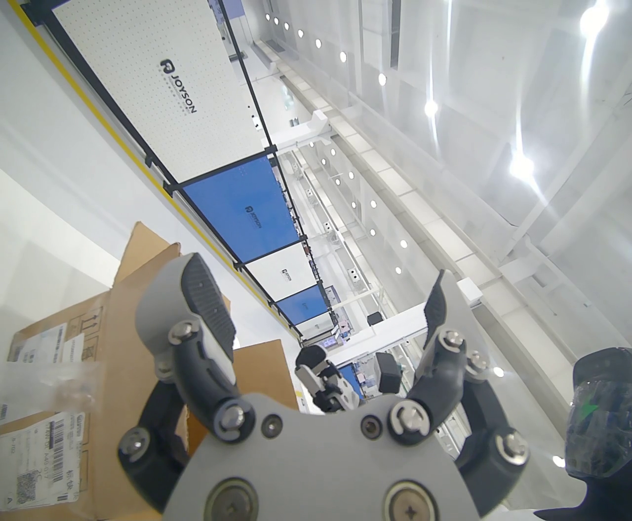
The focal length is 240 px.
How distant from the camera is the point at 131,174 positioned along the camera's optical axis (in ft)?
5.854

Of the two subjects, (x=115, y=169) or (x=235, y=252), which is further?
(x=235, y=252)

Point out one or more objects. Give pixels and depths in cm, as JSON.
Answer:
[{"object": "box", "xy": [123, 346], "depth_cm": 21.3}]

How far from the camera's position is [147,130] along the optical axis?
1.873m

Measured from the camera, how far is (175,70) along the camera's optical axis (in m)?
1.649

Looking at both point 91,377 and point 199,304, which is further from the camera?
point 91,377

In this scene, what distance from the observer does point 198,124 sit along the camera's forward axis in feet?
6.464

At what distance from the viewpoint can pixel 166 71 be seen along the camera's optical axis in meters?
1.633

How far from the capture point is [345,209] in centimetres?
785.8

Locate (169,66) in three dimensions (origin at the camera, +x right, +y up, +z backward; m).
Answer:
(-1.130, 1.417, -1.618)

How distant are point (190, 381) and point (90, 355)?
249mm

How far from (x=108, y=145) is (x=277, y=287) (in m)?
2.909

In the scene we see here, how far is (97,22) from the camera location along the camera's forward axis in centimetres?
129.3

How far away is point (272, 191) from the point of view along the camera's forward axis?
270.9cm

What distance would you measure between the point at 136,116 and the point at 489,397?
2.589 m

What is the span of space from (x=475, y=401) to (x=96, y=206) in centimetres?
191.7

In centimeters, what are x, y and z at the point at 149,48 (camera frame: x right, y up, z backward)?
(-121.0, 147.5, -150.0)

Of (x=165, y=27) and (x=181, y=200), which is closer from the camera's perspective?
(x=165, y=27)
